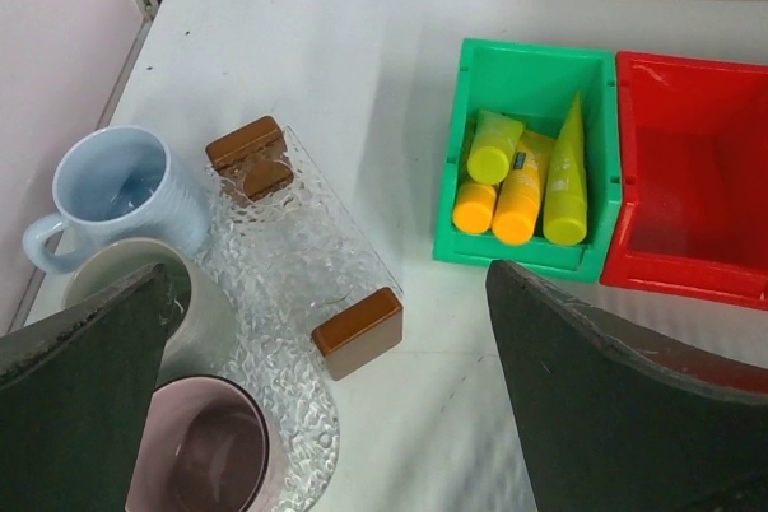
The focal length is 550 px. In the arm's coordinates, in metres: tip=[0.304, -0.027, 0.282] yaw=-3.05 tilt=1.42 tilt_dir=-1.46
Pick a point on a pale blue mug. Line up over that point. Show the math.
Pale blue mug: pixel (102, 205)
Where the gripper would land: (370, 439)
Gap right in the picture ≈ -0.220 m
Gap up in the picture ≈ 0.183 m
Picture right, in the arm's axes = (cos(yaw), sin(yaw)) = (cos(-3.05), sin(-3.05)) = (-0.996, -0.091)
Picture up, in the arm's axes = (-sin(yaw), cos(yaw)) = (0.091, -0.996)
Move = gap right · picture right + gap up · picture up = -0.220 · (-0.996, -0.091) + 0.183 · (0.091, -0.996) = (0.236, -0.162) m
New position = tip + move = (0.304, -0.027) + (0.236, -0.162) = (0.540, -0.189) m
Distance to move = √(0.236² + (-0.162)²) = 0.286 m
Already lined up (within 0.02 m)? 0.286 ≥ 0.02, so no
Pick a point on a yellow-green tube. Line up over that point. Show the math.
Yellow-green tube: pixel (564, 199)
Where the gripper would land: (370, 439)
Gap right in the picture ≈ 0.145 m
Gap up in the picture ≈ 0.143 m
Picture right, in the arm's axes = (cos(yaw), sin(yaw)) = (cos(-3.05), sin(-3.05)) = (-0.996, -0.091)
Picture up, in the arm's axes = (-sin(yaw), cos(yaw)) = (0.091, -0.996)
Move = gap right · picture right + gap up · picture up = 0.145 · (-0.996, -0.091) + 0.143 · (0.091, -0.996) = (-0.131, -0.156) m
New position = tip + move = (0.304, -0.027) + (-0.131, -0.156) = (0.173, -0.183) m
Distance to move = √((-0.131)² + (-0.156)²) = 0.204 m
Already lined up (within 0.02 m)? 0.204 ≥ 0.02, so no
